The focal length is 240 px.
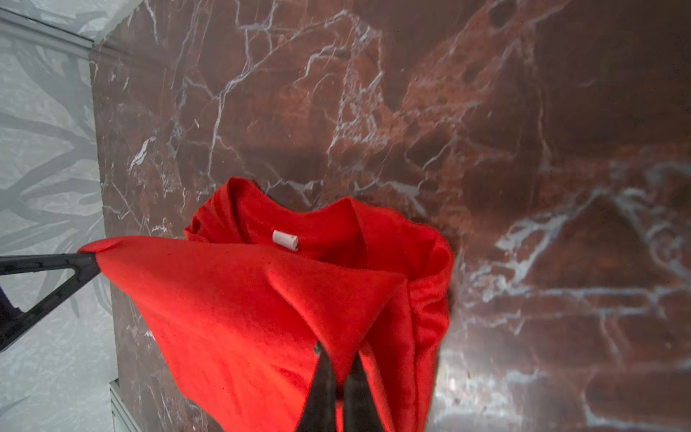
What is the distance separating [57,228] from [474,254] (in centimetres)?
76.3

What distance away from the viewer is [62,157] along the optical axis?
50.5 cm

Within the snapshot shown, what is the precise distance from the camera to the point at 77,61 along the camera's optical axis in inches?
19.95

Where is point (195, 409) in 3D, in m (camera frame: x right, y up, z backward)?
(-0.201, -0.255, -0.344)

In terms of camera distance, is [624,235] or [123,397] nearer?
[624,235]

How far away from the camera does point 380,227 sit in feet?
0.50

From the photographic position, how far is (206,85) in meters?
0.26

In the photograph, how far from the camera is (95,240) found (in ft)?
1.83

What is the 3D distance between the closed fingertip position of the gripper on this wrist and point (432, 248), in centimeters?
7.8

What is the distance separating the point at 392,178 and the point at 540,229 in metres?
0.08

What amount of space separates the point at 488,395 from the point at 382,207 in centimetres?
11.5

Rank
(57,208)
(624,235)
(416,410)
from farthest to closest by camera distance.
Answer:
1. (57,208)
2. (416,410)
3. (624,235)

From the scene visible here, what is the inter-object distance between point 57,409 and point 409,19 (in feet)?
3.05

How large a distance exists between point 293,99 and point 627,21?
0.18 m

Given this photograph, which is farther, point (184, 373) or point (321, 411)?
point (184, 373)

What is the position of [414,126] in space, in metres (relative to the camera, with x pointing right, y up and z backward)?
(0.045, 0.050, -0.143)

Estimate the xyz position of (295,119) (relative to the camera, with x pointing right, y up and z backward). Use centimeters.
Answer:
(-3.3, 7.3, -19.3)

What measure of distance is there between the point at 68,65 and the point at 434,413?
814mm

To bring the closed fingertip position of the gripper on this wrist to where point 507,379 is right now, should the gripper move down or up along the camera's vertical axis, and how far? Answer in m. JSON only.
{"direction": "down", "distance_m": 0.030}

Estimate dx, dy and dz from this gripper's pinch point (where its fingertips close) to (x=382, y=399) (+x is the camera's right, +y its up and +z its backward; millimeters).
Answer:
(27, -47, -43)

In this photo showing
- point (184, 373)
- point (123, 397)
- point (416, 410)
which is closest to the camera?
point (416, 410)

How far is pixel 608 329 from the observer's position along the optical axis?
0.345ft

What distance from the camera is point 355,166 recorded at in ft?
0.55

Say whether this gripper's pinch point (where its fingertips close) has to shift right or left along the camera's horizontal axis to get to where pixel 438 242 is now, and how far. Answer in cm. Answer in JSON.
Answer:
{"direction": "right", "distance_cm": 5.7}

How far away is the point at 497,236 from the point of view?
12.5cm

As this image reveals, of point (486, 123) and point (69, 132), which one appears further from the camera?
point (69, 132)

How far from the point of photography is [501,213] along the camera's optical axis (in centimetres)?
12.3
